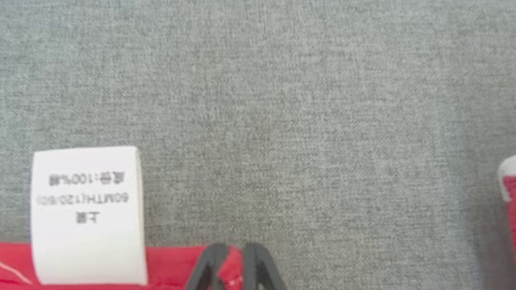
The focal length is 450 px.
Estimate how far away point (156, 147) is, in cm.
13.5
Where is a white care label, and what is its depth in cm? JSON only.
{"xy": [87, 216], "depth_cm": 10.0}
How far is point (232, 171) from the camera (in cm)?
13.4
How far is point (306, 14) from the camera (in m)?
0.151
